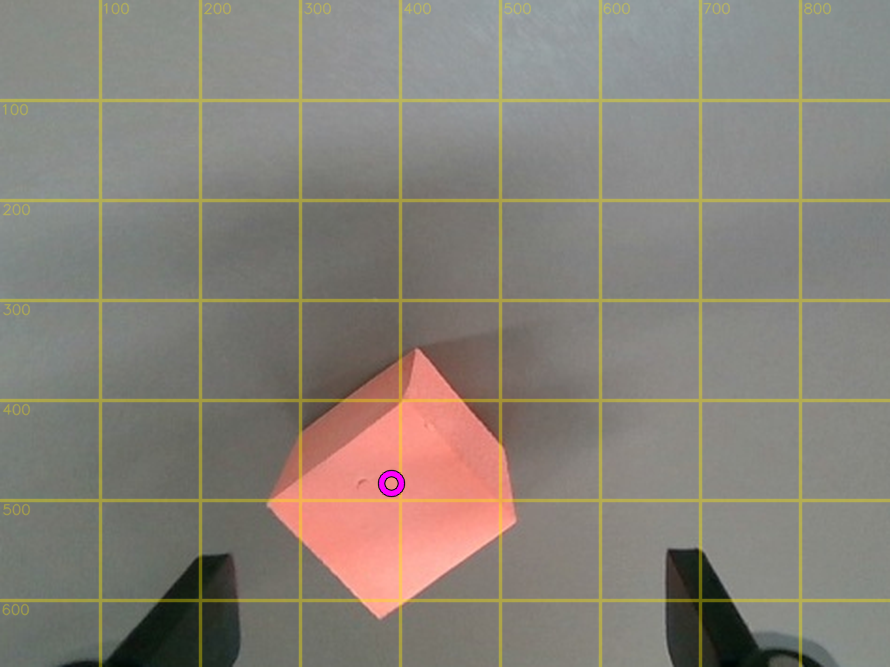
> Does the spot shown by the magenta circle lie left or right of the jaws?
Left.
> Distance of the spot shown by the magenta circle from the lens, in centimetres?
24.9 cm.
